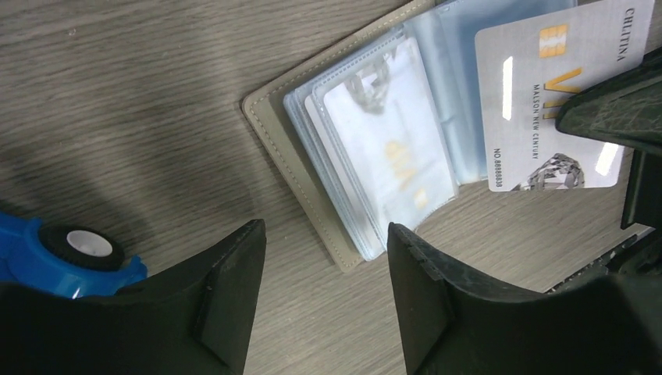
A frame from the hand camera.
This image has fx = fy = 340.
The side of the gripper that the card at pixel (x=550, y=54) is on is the right.
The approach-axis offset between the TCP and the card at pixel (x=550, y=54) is 4.4 centimetres.
